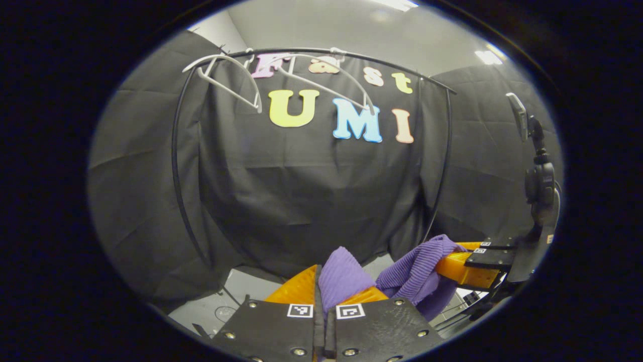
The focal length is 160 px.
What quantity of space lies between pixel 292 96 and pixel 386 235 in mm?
1142

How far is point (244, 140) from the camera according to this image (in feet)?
2.706

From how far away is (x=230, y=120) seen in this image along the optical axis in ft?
2.615

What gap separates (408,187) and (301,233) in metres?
0.711

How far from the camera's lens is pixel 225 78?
747 millimetres

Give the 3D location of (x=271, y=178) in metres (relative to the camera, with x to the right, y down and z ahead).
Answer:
(-0.274, -0.026, 0.853)

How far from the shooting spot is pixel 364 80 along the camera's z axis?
2.680 feet

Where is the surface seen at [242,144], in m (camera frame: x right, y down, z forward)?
(-0.453, -0.249, 0.827)

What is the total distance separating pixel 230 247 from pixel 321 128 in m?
1.032

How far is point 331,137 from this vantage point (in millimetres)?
855

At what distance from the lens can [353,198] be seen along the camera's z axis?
82.6cm

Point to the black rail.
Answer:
(351, 55)

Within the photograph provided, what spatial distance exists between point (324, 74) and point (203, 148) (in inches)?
37.28

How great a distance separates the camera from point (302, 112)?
85.2 cm

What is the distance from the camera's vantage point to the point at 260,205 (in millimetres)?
829

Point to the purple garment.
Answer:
[417, 274]
